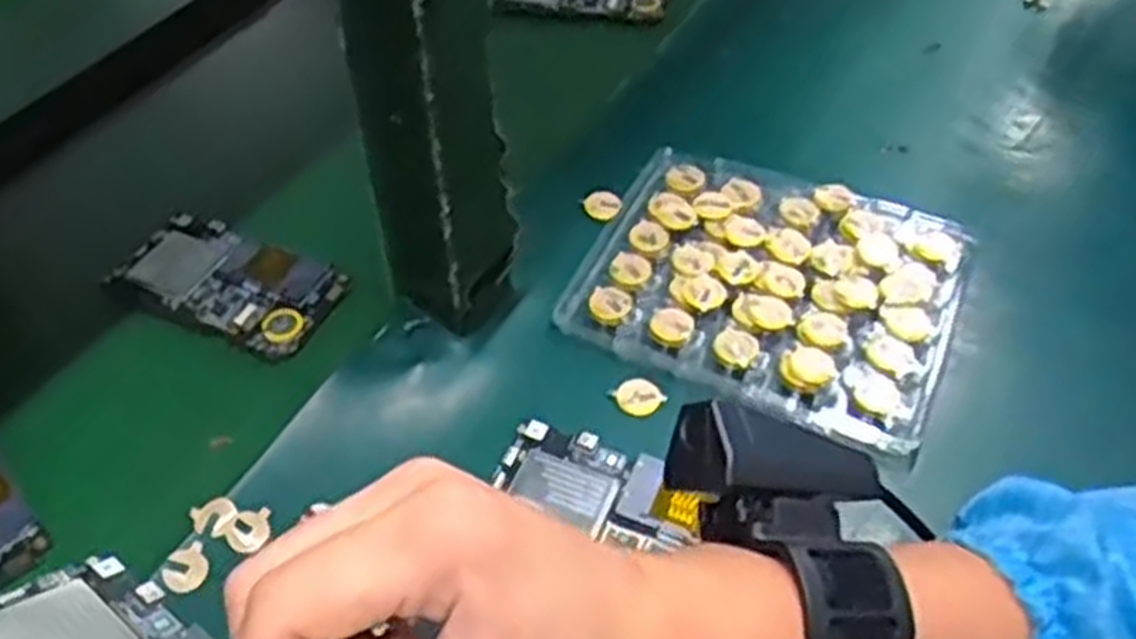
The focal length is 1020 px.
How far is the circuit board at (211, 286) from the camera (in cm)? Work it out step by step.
Endpoints: (104, 278), (349, 289)
Physical size ≈ 13.2 cm
Size in pixels = √((349 − 104)² + (289 − 278)²) = 245 px
Distance = focal length × physical size ÷ size in pixels = 1020 × 13.2 ÷ 245 = 55.0 cm
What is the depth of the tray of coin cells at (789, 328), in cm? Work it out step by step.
Endpoints: (607, 221), (949, 355)
Physical size ≈ 18.2 cm
Size in pixels = √((949 − 607)² + (355 − 221)²) = 367 px
Distance = focal length × physical size ÷ size in pixels = 1020 × 18.2 ÷ 367 = 50.6 cm
